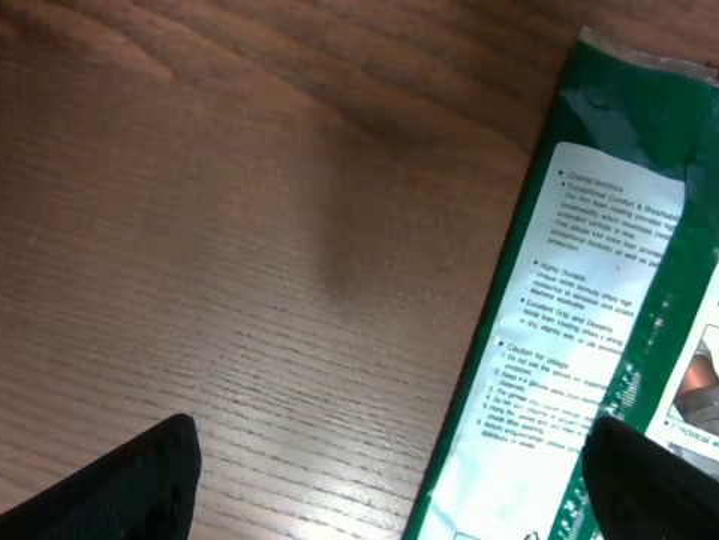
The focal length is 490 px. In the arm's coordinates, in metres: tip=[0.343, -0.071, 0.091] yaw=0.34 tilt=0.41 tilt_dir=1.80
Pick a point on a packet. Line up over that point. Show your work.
Packet: at (686, 219)
Where the gripper would land: (373, 340)
Offset right in the picture ≈ 0.113 m
Offset up in the picture ≈ 0.050 m
Picture right, in the arm's axes = (cos(yaw), sin(yaw)) = (cos(0.34), sin(0.34)) = (0.943, 0.333)
Picture up, in the arm's axes = (-sin(yaw), cos(yaw)) = (-0.333, 0.943)
Move = offset right * picture right + offset up * picture up = 0.113 * (0.943, 0.333) + 0.050 * (-0.333, 0.943) = (0.090, 0.085) m
New position = tip + move = (0.343, -0.071) + (0.090, 0.085) = (0.433, 0.014) m
Distance to move = sqrt(0.090^2 + 0.085^2) = 0.124 m
Lined up to begin with (within 0.02 m)? 0.124 >= 0.02, so no
